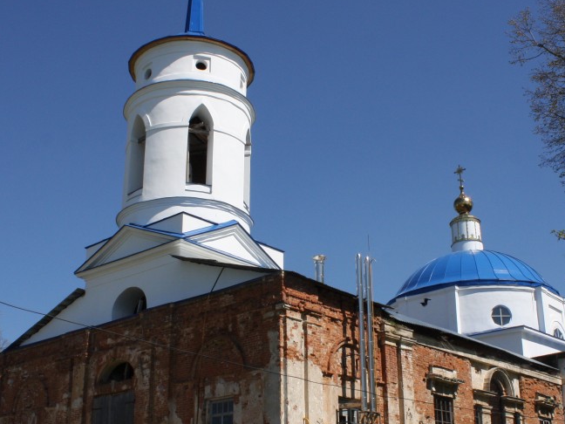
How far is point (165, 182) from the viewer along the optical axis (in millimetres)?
22095

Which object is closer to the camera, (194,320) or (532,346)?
(194,320)

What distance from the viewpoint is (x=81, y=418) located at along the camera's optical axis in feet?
64.7

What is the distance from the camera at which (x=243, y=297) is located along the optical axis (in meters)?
17.3

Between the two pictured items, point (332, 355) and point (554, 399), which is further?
point (554, 399)

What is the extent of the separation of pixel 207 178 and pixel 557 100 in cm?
945

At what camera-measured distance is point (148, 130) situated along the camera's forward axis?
22.9 m

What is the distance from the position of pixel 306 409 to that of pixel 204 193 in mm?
7819

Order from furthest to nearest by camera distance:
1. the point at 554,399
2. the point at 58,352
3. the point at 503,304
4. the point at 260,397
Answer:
the point at 503,304 → the point at 554,399 → the point at 58,352 → the point at 260,397

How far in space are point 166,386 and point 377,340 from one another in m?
4.88

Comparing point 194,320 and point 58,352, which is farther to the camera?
point 58,352

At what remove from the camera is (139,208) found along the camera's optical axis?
2211 centimetres

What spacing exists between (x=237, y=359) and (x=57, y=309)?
7589mm

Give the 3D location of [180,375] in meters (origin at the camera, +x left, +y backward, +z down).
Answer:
(2.25, -17.95, 3.60)

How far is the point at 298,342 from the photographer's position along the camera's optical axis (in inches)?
651

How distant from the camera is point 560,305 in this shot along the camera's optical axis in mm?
31887

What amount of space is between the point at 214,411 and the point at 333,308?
334cm

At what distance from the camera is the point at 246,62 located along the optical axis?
2451 cm

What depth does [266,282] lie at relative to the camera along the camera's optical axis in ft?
55.5

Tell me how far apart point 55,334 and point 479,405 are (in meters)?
11.6

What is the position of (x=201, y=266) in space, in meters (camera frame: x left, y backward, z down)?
(1.87, -18.95, 1.26)

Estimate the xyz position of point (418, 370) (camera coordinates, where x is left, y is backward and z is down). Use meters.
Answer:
(-3.27, -19.52, 3.82)

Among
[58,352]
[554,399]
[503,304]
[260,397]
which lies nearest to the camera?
[260,397]
